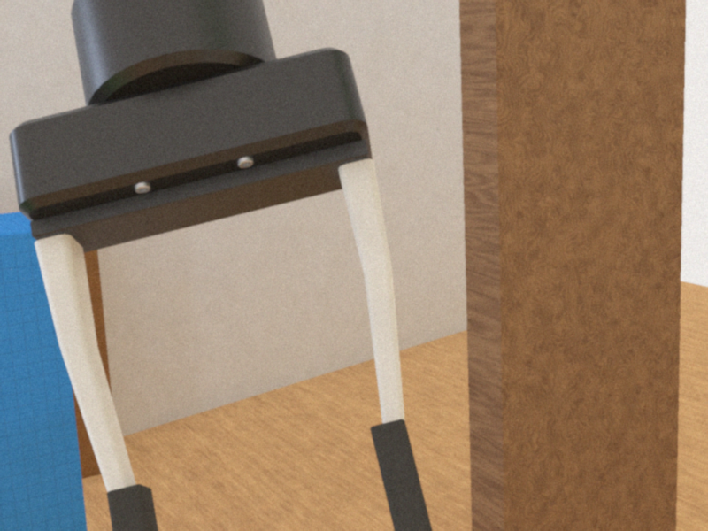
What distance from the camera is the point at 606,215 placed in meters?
2.16

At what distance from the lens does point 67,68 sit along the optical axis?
3211 mm

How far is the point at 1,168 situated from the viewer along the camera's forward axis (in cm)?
310.6

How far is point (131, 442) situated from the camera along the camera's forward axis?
3451 mm

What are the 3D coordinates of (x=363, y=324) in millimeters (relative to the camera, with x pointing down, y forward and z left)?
(244, 4212, -39)

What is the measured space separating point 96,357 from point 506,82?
174.1 cm

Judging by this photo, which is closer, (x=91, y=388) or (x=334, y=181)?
(x=91, y=388)

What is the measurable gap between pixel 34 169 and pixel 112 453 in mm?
94

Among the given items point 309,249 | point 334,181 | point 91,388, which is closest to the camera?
point 91,388

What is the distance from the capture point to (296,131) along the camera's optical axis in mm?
321

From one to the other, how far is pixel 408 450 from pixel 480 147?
1781mm

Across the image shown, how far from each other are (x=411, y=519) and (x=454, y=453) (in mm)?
2986

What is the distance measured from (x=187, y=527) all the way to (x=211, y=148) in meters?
2.62

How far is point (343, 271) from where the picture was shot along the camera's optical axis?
4104 millimetres

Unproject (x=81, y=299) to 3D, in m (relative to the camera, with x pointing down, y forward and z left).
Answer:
(0.011, 0.328, 0.088)

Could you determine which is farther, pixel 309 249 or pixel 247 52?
pixel 309 249

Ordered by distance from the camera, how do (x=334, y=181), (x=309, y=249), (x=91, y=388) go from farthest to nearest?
1. (x=309, y=249)
2. (x=334, y=181)
3. (x=91, y=388)

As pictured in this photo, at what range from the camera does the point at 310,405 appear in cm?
373.1

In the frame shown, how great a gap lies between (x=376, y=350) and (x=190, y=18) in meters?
0.12

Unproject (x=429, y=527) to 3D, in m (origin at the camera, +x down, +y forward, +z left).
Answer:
(0.077, 0.296, -0.022)

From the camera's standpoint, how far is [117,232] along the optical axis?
1.116 ft

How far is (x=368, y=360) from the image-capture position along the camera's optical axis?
4254 millimetres
